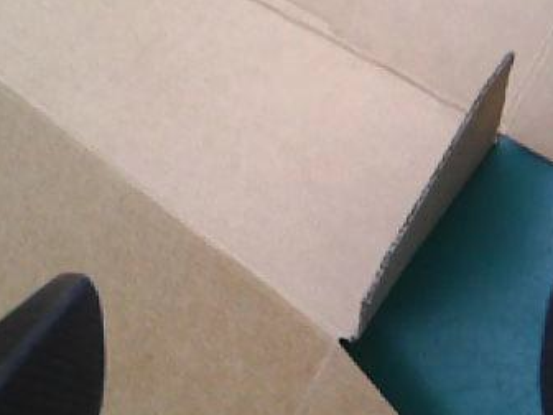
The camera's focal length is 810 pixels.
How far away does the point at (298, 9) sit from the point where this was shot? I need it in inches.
about 13.8 inches
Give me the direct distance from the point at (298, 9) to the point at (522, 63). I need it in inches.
about 4.0 inches
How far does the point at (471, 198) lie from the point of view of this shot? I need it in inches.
about 12.2 inches
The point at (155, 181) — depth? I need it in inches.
about 14.1 inches
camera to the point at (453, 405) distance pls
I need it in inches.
about 12.0 inches
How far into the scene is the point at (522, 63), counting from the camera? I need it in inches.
about 12.0 inches
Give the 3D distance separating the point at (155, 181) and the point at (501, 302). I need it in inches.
about 6.0 inches
